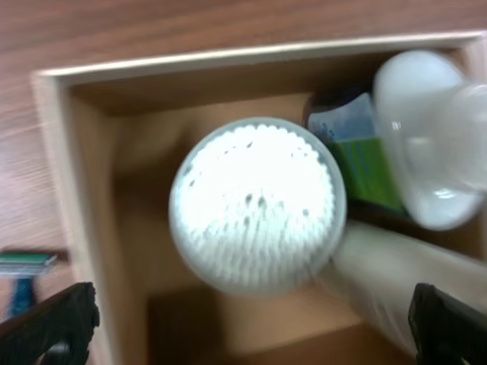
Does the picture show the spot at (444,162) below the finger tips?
No.

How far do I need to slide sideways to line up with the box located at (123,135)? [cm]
8.4 centimeters left.

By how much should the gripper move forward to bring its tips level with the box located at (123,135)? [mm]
131 millimeters.

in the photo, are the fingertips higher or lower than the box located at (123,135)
Lower.

